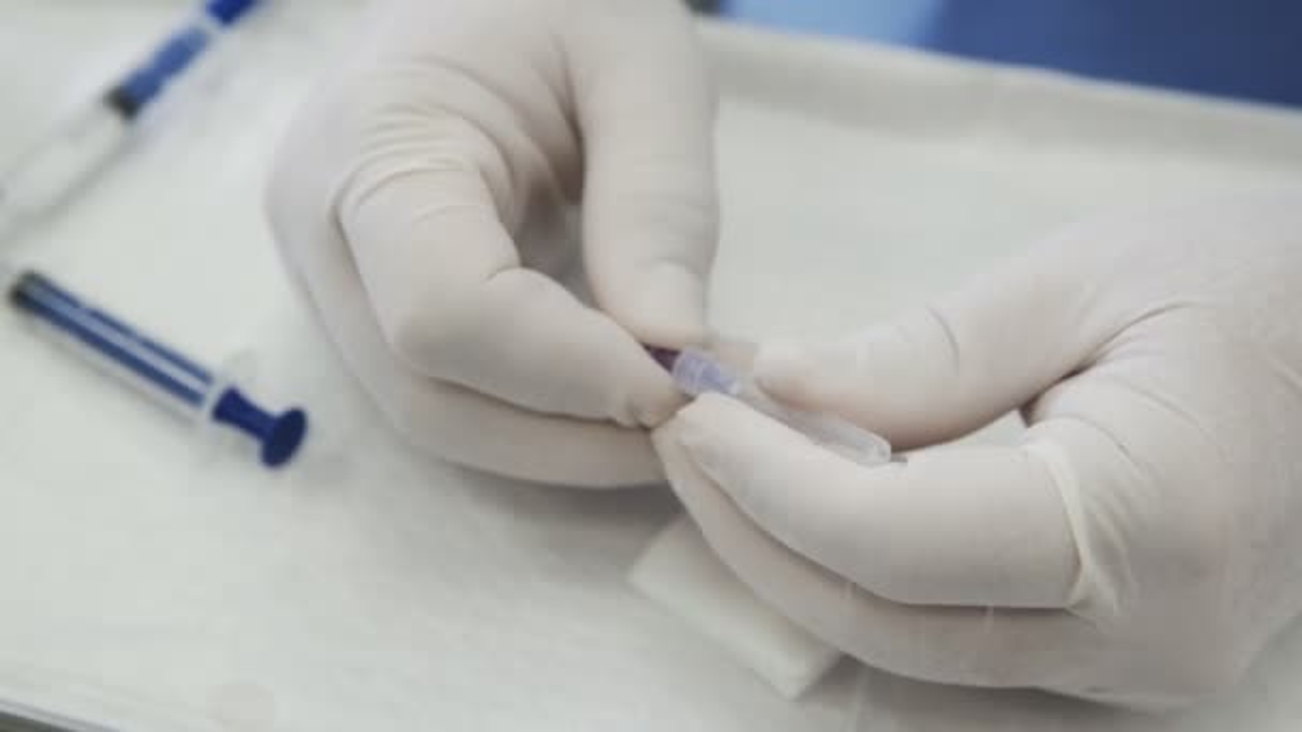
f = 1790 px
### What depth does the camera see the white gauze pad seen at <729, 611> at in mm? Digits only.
352

